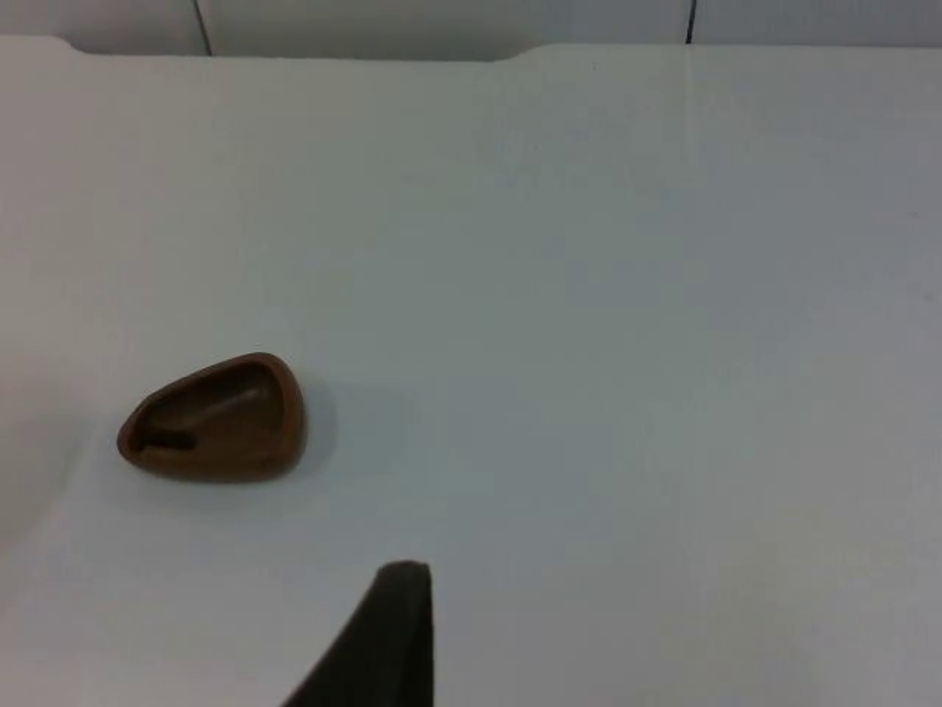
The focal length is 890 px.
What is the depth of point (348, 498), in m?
0.454
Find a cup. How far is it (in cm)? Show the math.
Position in the image: (215, 419)
Endpoints: (126, 460), (304, 401)
Span in the image = sqrt((304 - 126)^2 + (460 - 401)^2) = 188 px
Actual span: about 9.2 cm
Depth = focal length * actual span / span in the image = 890 * 9.2 / 188 = 43.6 cm
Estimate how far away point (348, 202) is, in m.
0.610
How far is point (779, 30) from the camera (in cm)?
71.0
